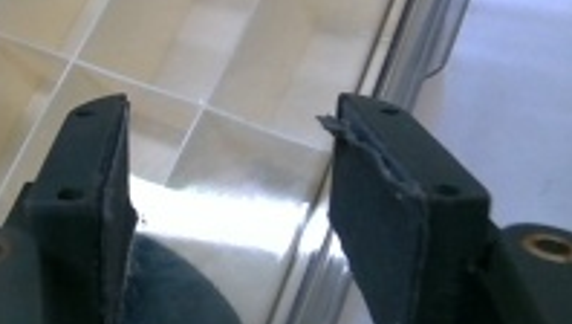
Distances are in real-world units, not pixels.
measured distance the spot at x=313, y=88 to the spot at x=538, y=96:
7.3 cm.
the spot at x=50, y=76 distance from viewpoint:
25.8 cm.
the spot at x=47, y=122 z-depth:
21.1 cm.
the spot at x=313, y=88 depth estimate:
23.6 cm.
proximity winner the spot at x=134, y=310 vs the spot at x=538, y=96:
The spot at x=134, y=310.
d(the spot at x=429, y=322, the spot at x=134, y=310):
8.5 cm.
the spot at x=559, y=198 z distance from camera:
20.5 cm.
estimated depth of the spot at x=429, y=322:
8.0 cm.
